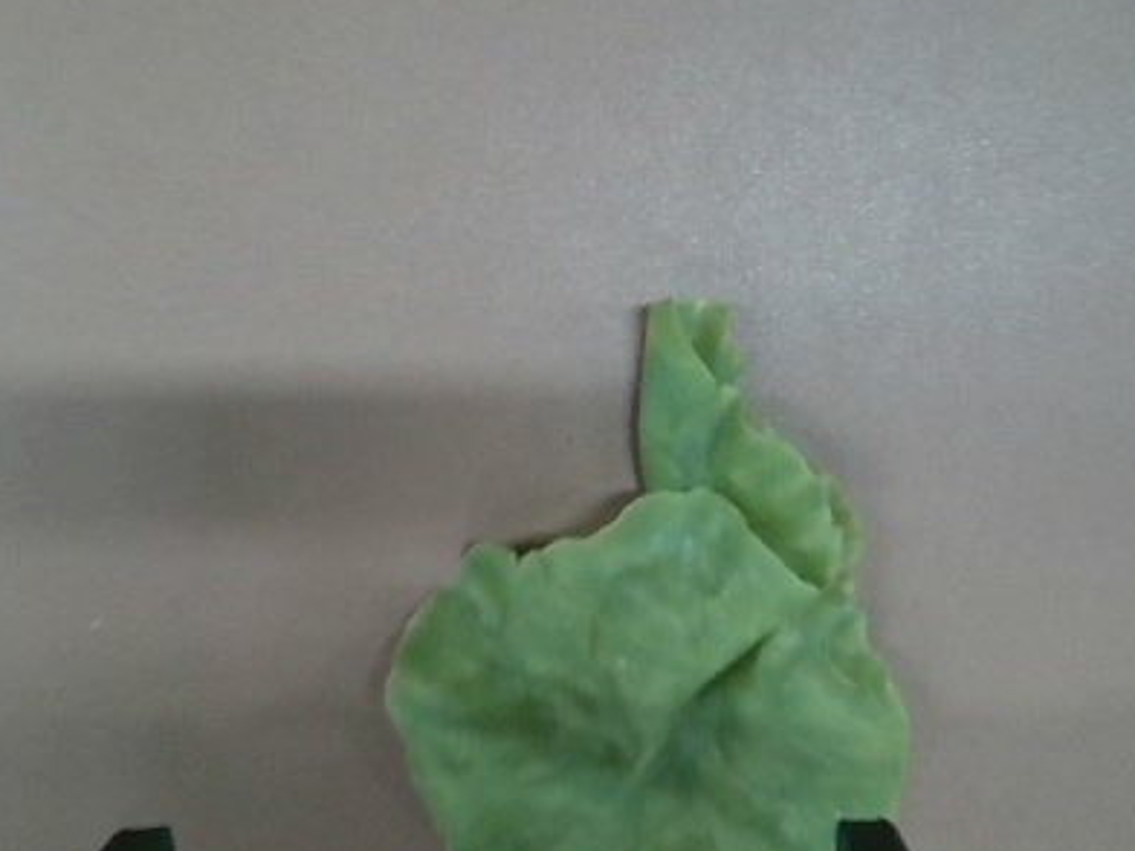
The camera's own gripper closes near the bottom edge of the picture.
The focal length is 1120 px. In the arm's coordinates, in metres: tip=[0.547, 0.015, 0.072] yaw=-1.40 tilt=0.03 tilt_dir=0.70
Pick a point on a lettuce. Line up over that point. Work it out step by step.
Lettuce: pixel (652, 742)
Where the gripper would land: (531, 698)
Error right in the image: about 0.025 m
Error up in the image: about -0.009 m
Image right, in the arm's axes = (cos(yaw), sin(yaw)) = (cos(-1.40), sin(-1.40)) = (0.170, -0.985)
Image up, in the arm's axes = (-sin(yaw), cos(yaw)) = (0.985, 0.170)
Move = error right * image right + error up * image up = 0.025 * (0.170, -0.985) + (-0.009) * (0.985, 0.170) = (-0.005, -0.026) m
New position = tip + move = (0.547, 0.015) + (-0.005, -0.026) = (0.542, -0.011) m
Length of the move = sqrt((-0.005)^2 + (-0.026)^2) = 0.026 m
Lined up before the move (within 0.02 m)? 0.026 >= 0.02, so no
